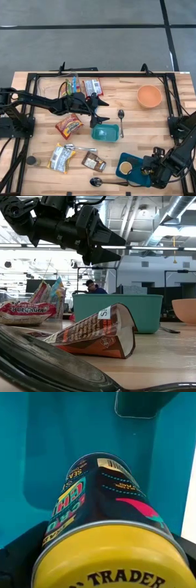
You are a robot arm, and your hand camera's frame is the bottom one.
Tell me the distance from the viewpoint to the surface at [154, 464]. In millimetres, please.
roughly 174 millimetres
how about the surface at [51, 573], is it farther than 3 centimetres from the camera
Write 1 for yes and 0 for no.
1
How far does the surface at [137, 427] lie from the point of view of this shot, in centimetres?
roughly 17.3 centimetres
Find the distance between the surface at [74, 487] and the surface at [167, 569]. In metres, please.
roughly 0.055 metres
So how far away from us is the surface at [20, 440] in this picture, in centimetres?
roughly 17.5 centimetres
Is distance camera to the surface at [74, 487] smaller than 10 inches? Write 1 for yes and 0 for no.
1
